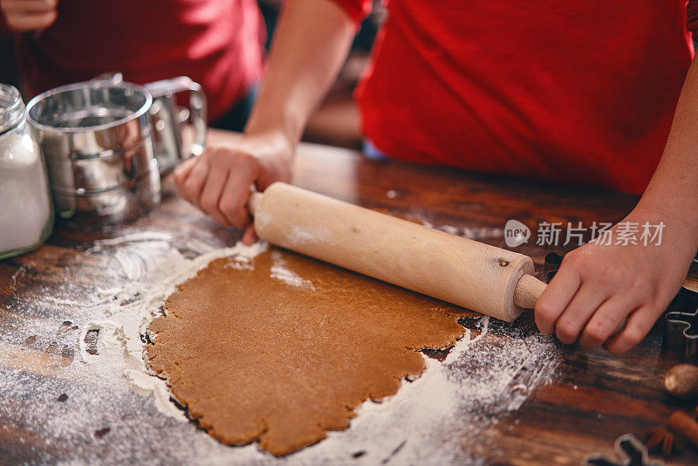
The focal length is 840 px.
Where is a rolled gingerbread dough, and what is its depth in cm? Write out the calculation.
Position in the image: (290, 346)
Edge pixels: (149, 361), (461, 330)
Span in pixels = √((461 − 149)² + (361 − 330)²) = 314 px
True span ≈ 23.4 cm
Distance from the camera = focal length × true span ÷ span in pixels = 840 × 23.4 ÷ 314 = 62.6 cm
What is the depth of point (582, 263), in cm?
59.6
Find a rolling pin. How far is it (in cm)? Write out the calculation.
Position in the image: (398, 250)
Edge pixels: (251, 203), (539, 295)
Span in pixels = √((539 − 251)² + (295 − 203)²) = 302 px
True span ≈ 24.1 cm
Distance from the camera = focal length × true span ÷ span in pixels = 840 × 24.1 ÷ 302 = 67.0 cm
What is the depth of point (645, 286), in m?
0.59
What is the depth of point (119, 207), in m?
0.79
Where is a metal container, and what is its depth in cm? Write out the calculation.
Position in the image: (112, 143)
Edge pixels: (48, 171), (205, 105)
Span in pixels = √((205 − 48)² + (171 − 105)²) = 170 px
True span ≈ 15.7 cm
Distance from the camera = focal length × true span ÷ span in pixels = 840 × 15.7 ÷ 170 = 77.6 cm
